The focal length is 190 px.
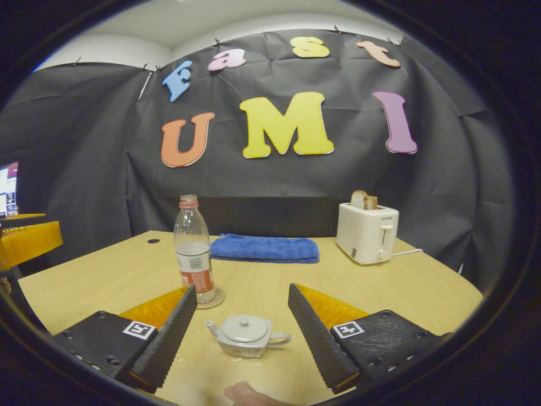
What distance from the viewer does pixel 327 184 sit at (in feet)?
2.224

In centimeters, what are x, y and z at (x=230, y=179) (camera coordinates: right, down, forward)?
(-16.5, -11.4, 76.2)

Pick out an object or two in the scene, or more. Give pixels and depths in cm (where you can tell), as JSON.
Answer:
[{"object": "cream toaster", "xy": [367, 232], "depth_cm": 44.3}, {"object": "silver-grey teapot", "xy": [245, 335], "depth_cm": 14.9}, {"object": "wood-grain counter", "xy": [389, 287], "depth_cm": 30.7}, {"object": "light woodgrain table", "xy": [422, 294]}, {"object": "blue towel", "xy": [265, 248], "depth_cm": 53.9}, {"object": "round coaster", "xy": [215, 300], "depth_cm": 29.3}]

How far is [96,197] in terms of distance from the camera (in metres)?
0.615

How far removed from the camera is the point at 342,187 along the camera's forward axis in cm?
66.6

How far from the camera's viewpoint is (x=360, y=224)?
47.2 centimetres

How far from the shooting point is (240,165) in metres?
0.751

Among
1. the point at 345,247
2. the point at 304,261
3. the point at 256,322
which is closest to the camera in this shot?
the point at 256,322

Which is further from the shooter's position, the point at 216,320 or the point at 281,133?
the point at 281,133

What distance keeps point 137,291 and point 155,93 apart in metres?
1.159

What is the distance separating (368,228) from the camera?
44.0 cm

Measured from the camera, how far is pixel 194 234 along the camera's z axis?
25.9 centimetres

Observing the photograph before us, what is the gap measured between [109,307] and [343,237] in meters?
0.687

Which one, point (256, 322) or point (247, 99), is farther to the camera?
point (247, 99)

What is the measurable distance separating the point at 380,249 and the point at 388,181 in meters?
0.337

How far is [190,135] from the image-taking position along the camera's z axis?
78.7cm

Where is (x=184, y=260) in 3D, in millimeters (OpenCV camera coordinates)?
(-134, 102, 259)

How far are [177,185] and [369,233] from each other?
0.816 m
